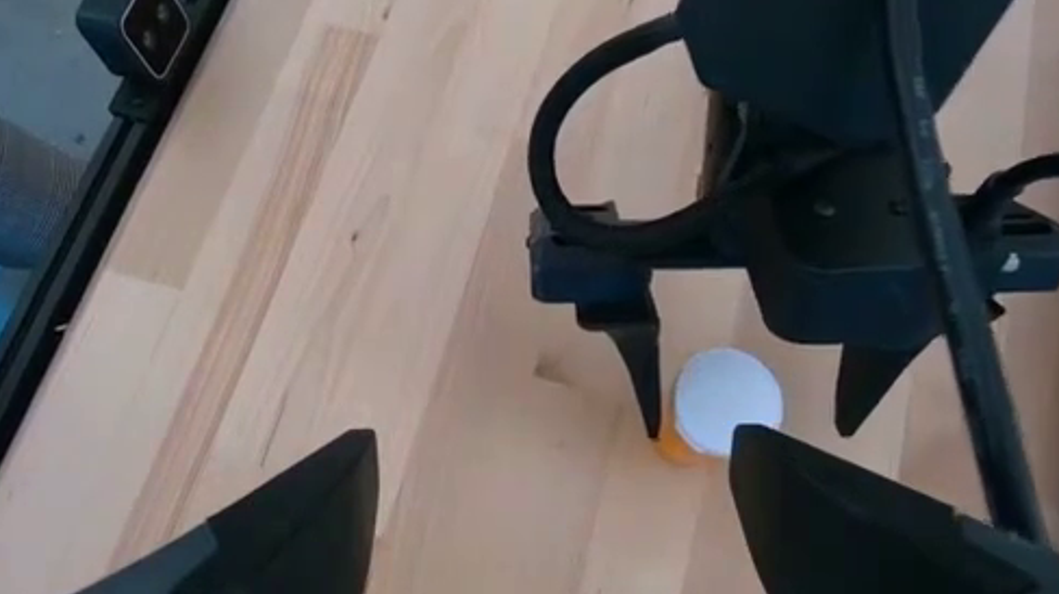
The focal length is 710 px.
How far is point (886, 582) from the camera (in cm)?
7.3
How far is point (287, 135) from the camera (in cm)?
39.4
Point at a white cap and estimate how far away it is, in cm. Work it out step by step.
Location: (725, 384)
Edges: (675, 403), (782, 403)
Size in the image = 782 - 675 = 107 px
True size ≈ 4.4 cm
Depth = focal length * true size / size in the image = 710 * 4.4 / 107 = 29.2 cm
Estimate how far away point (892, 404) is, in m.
0.357
